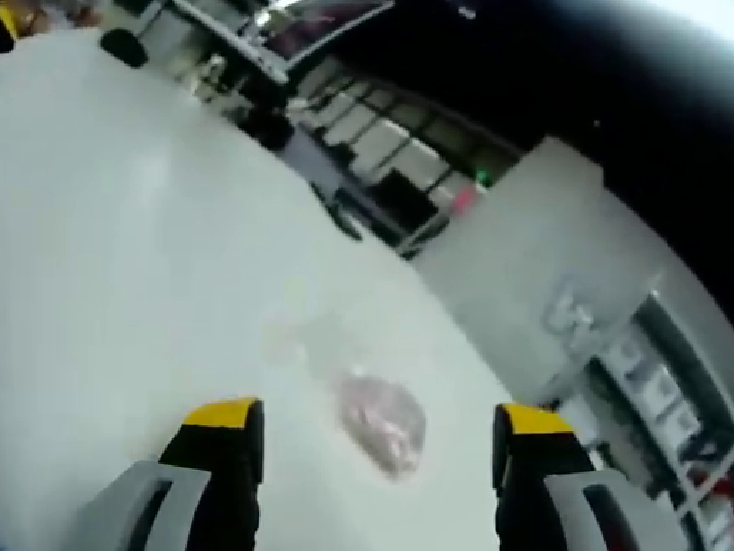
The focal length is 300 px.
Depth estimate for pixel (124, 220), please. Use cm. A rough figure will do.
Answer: 14 centimeters
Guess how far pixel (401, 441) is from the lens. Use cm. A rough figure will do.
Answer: 19 centimeters
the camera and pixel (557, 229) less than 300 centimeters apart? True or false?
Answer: true
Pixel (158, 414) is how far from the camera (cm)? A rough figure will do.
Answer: 9 centimeters
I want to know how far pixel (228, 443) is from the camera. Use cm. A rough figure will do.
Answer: 7 centimeters
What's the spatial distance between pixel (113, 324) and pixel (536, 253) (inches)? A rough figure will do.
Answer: 110 inches
